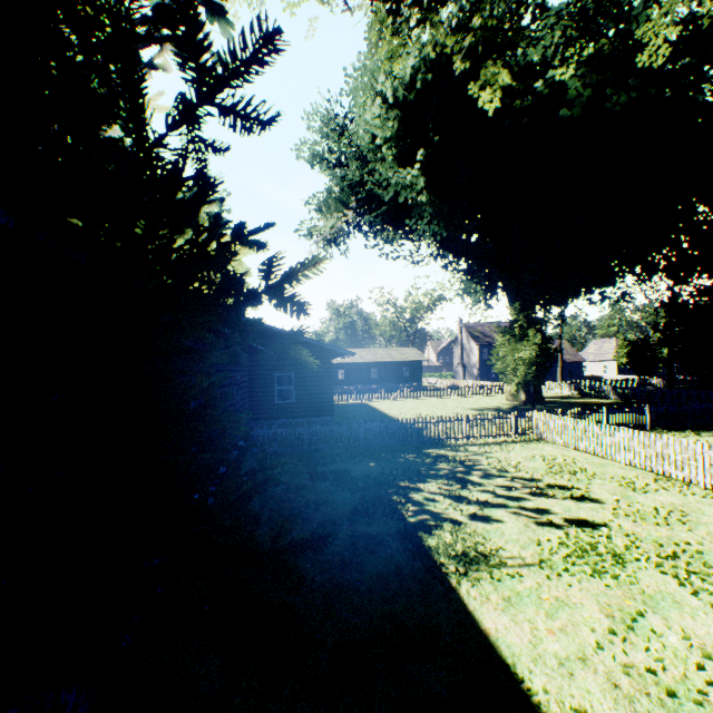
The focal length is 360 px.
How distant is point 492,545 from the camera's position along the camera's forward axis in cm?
729

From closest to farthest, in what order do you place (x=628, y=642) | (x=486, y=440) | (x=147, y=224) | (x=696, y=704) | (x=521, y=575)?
(x=147, y=224) → (x=696, y=704) → (x=628, y=642) → (x=521, y=575) → (x=486, y=440)

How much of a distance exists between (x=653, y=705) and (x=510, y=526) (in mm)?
4314

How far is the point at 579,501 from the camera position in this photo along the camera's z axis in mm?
9398

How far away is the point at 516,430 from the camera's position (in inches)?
684

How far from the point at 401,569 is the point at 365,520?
2.21 m

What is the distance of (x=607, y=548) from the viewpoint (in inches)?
275

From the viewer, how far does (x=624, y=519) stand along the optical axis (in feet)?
27.1

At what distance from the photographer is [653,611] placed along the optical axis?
5.25 metres

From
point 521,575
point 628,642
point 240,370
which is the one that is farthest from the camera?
point 240,370

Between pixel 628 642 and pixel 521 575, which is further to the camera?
pixel 521 575

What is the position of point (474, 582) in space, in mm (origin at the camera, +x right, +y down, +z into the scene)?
(2005, 3849, 6082)

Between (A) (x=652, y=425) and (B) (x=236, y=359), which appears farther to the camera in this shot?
(A) (x=652, y=425)

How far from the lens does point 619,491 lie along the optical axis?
10.0m

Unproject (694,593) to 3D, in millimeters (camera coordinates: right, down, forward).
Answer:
(5265, 3686, 5551)

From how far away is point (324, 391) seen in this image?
19484 mm

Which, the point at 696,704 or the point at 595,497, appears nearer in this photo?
the point at 696,704

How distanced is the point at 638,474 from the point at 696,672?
8.89m

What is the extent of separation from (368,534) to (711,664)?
5437mm

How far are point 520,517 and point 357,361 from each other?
4421 centimetres

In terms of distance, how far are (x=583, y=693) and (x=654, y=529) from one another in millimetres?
5446

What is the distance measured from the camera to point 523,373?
72.5 ft

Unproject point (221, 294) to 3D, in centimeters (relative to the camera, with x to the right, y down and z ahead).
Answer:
(-94, -43, 248)
